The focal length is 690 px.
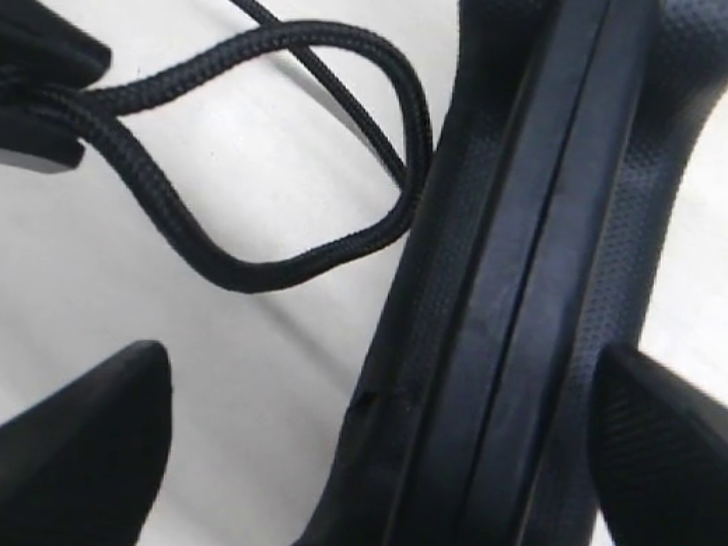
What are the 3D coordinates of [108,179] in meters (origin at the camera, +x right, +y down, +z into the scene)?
(-0.123, -0.045, 0.331)

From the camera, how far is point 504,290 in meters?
0.111

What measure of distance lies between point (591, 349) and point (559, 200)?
0.130 ft

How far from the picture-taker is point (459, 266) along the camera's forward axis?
0.147 metres

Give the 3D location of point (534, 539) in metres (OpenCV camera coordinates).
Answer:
(0.031, 0.049, 0.131)

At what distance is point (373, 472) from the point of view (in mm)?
142

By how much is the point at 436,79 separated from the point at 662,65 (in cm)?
22.4

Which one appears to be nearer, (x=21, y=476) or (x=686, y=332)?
(x=21, y=476)

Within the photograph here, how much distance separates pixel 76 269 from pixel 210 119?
95mm

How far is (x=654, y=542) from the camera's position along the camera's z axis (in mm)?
100

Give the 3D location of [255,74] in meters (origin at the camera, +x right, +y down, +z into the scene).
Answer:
(-0.054, -0.098, 0.337)

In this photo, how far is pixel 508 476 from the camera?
0.350 ft

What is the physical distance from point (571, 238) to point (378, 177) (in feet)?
0.749

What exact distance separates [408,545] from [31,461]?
56 mm

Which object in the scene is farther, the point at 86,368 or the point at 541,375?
the point at 86,368

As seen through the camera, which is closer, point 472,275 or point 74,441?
point 74,441

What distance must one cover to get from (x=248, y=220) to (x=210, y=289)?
3.7cm

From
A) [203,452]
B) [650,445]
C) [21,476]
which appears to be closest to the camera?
[21,476]

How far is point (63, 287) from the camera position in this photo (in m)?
0.326

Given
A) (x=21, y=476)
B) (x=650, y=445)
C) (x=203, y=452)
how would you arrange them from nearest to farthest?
(x=21, y=476) → (x=650, y=445) → (x=203, y=452)

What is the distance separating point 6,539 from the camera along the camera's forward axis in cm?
7.1

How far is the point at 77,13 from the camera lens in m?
0.337

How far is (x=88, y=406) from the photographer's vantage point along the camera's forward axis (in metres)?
0.091
